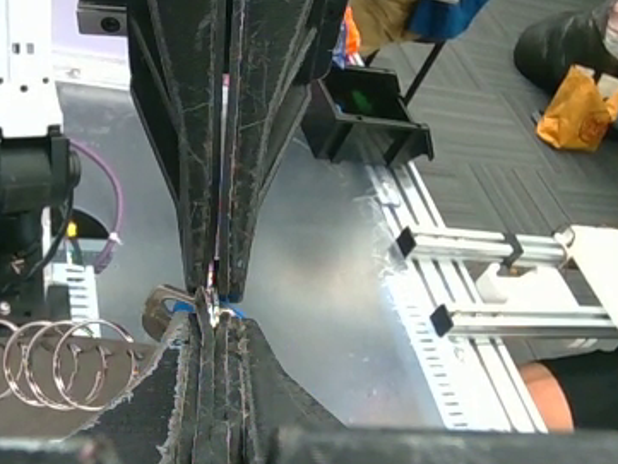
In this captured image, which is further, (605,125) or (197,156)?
(605,125)

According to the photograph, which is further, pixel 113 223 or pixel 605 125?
pixel 605 125

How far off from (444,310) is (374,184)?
21.8cm

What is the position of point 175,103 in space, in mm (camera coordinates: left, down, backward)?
(30, -29, -148)

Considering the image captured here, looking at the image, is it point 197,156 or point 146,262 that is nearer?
point 197,156

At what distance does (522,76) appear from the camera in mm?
3474

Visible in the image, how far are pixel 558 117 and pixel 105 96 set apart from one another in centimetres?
268.4

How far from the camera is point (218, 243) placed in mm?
157

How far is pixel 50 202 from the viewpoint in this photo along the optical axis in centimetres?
52.8

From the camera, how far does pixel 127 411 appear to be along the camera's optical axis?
0.086m

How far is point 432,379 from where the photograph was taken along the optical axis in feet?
2.351

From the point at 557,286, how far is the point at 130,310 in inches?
22.33

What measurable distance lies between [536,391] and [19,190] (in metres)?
0.646

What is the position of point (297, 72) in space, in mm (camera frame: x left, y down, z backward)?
(3, -38, -162)

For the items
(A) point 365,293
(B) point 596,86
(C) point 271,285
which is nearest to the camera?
(C) point 271,285

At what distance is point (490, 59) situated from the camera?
3.456 m

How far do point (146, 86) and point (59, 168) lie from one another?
0.391 metres

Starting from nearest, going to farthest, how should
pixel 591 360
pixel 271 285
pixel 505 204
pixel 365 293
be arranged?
1. pixel 271 285
2. pixel 365 293
3. pixel 591 360
4. pixel 505 204

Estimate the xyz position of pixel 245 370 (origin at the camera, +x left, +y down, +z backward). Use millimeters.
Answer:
(10, 22, -104)

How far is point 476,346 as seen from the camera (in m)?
0.777

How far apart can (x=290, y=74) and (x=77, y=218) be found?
22.05 inches

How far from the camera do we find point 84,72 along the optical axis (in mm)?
805

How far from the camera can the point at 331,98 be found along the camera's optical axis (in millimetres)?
858
